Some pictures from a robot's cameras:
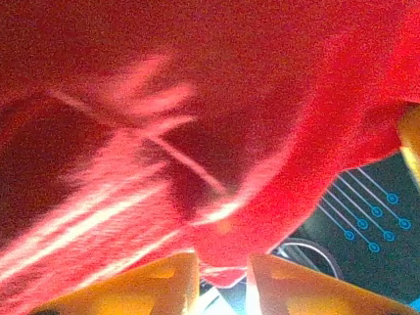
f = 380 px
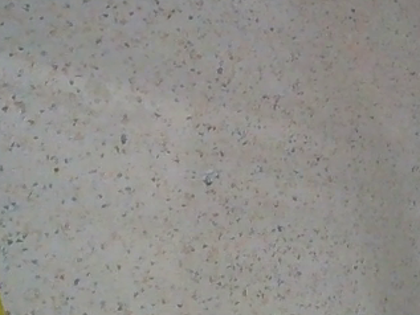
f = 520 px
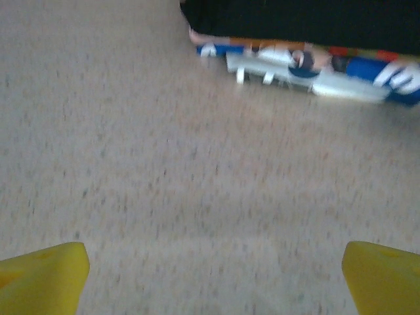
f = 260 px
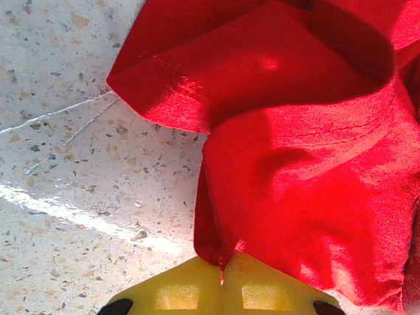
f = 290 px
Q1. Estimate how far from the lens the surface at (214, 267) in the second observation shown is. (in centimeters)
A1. about 32.6 cm

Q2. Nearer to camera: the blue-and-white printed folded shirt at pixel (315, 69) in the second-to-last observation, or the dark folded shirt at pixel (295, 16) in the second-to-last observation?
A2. the dark folded shirt

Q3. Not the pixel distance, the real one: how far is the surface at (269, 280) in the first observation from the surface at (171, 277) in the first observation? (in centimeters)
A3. about 2.0 cm

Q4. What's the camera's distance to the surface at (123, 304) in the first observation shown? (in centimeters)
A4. about 7.3 cm

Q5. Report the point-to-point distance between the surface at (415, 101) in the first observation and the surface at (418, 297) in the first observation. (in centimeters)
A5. about 53.4 cm

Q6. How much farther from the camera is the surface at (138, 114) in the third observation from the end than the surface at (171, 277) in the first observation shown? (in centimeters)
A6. 21.8 cm

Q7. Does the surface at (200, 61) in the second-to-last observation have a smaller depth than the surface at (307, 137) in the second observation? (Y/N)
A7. Y

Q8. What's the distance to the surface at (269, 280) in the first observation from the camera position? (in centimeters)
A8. about 7.6 cm

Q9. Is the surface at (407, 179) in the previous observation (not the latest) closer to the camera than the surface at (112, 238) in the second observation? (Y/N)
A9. Y

